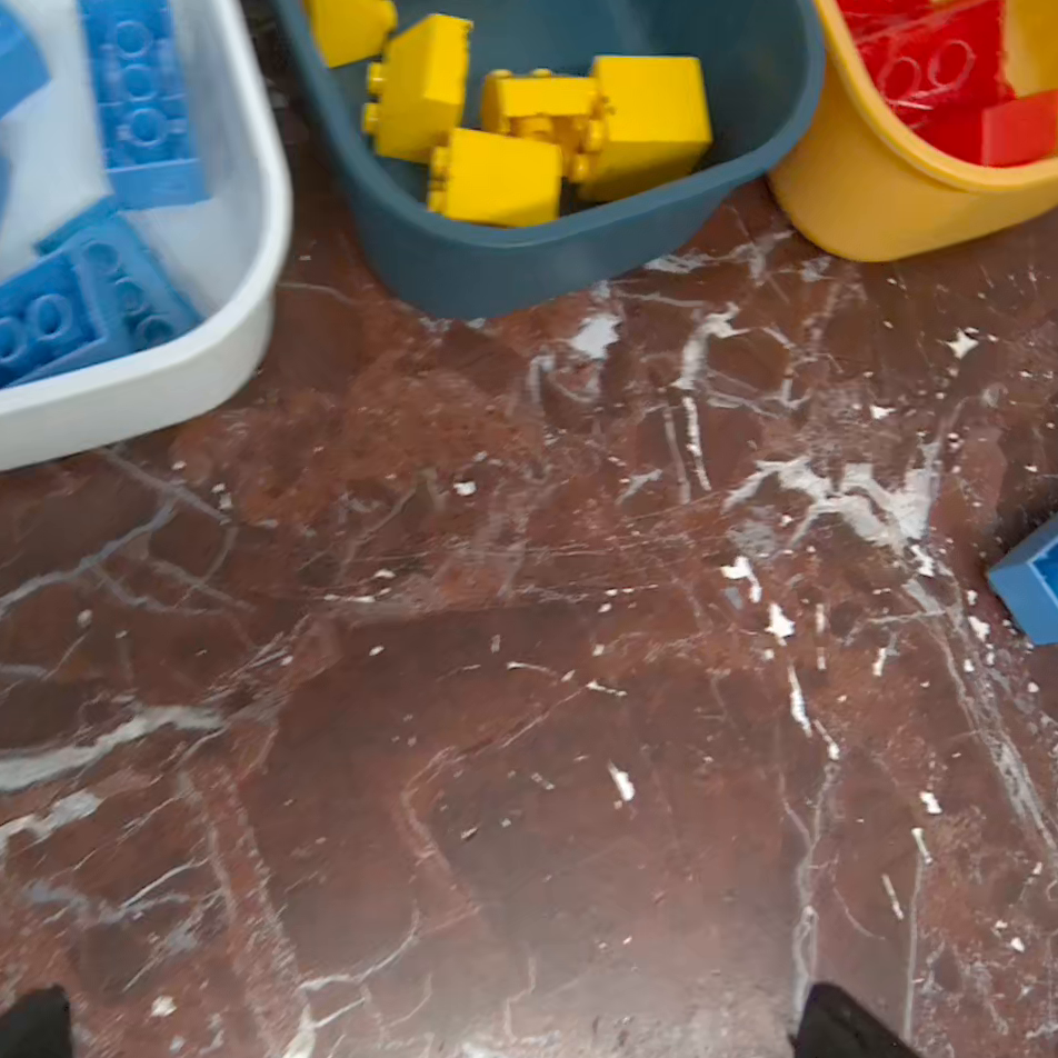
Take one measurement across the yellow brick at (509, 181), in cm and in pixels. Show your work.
Actual size ≈ 4.5 cm
Opposite edges: (430, 170), (560, 188)
Size in pixels = √((560 − 430)² + (188 − 170)²) = 131 px
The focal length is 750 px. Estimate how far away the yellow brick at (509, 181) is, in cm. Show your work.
Depth = focal length × actual size ÷ size in pixels = 750 × 4.5 ÷ 131 = 25.8 cm
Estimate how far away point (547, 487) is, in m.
0.277
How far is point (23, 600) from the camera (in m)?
0.250
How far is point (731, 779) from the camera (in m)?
0.269
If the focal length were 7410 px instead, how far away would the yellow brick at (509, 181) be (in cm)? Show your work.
Depth = focal length × actual size ÷ size in pixels = 7410 × 4.5 ÷ 131 = 254.5 cm
